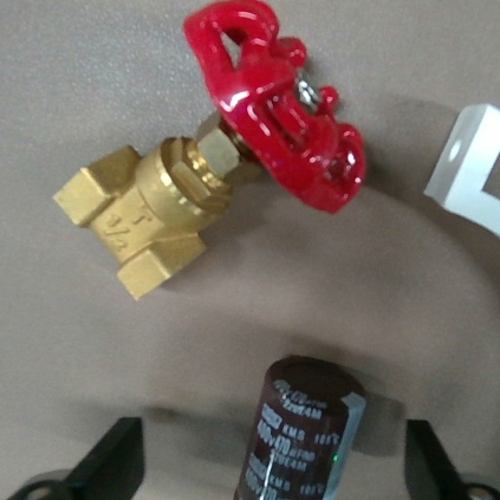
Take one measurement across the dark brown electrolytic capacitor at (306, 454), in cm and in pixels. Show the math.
True size: about 2.7 cm
Edge pixels: (250, 439), (344, 464)
Apparent size = sqrt((344 - 250)^2 + (464 - 439)^2) = 97 px
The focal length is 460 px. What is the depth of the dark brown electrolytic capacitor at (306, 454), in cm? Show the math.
Distance = focal length * true size / apparent size = 460 * 2.7 / 97 = 12.8 cm
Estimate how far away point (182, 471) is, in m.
0.159
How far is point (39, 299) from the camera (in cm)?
14.5
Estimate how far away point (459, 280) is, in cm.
13.9
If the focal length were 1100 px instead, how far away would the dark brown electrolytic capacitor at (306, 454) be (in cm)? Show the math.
Distance = focal length * true size / apparent size = 1100 * 2.7 / 97 = 30.6 cm
